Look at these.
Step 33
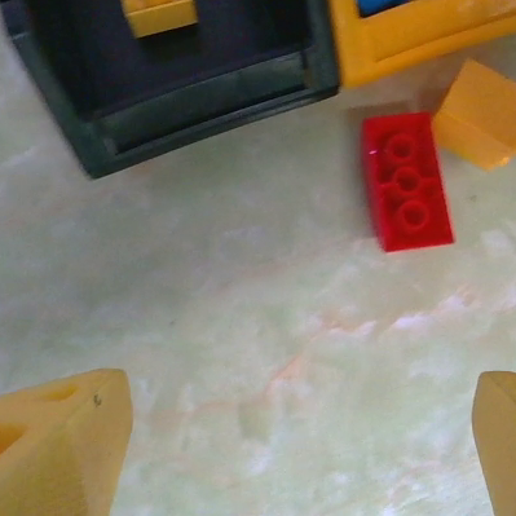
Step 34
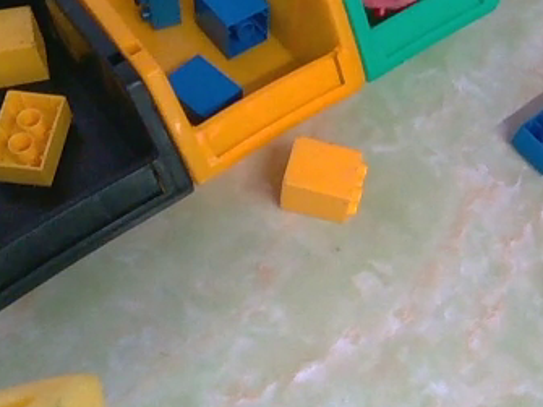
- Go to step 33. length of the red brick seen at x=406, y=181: 6.4 cm.
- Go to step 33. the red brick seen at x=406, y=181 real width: 3.5 cm.
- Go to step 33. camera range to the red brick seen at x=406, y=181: 23.6 cm.
